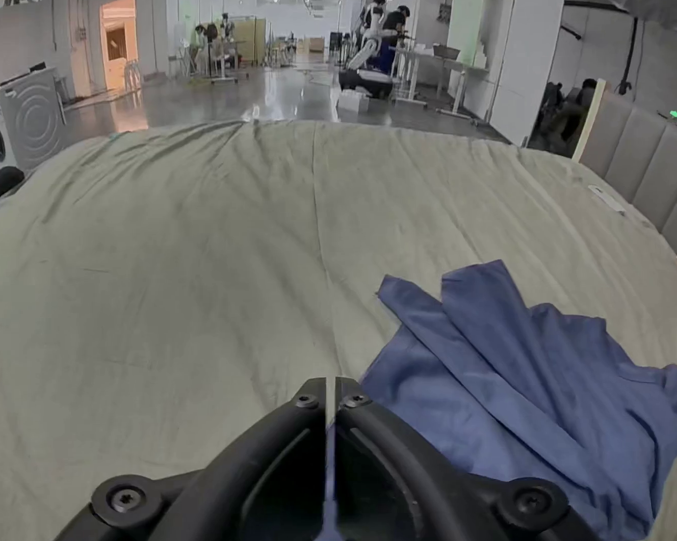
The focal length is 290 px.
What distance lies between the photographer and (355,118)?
8.392 ft

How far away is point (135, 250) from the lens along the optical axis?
1.063ft

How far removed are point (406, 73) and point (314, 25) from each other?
322.1 cm

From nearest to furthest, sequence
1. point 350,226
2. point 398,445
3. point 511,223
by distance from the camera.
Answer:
point 398,445, point 350,226, point 511,223

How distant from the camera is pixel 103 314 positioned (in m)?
0.249

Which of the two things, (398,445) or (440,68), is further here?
(440,68)

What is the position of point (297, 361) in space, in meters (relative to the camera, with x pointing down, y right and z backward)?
(0.081, -0.036, -0.247)

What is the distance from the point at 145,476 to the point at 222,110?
3520 millimetres

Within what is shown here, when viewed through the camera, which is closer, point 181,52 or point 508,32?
point 508,32

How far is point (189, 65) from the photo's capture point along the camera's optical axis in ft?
14.983

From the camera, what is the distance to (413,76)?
3.454 m

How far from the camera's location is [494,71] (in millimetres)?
2593

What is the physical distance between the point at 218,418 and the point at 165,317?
12.3cm

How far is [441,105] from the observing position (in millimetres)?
3548

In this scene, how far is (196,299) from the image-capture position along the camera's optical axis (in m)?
0.282

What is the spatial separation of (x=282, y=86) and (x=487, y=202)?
4.426 meters

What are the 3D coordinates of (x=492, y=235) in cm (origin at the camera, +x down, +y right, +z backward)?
(-5.4, 24.6, -42.2)

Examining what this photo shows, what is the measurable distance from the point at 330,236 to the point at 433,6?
5857mm

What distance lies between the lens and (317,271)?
330 mm

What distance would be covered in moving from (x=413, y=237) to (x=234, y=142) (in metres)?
0.484

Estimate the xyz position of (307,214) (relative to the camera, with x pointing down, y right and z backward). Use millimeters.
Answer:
(-81, -45, -412)

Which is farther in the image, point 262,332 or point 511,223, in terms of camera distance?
point 511,223

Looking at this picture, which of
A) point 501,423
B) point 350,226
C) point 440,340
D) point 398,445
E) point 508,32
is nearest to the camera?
point 398,445
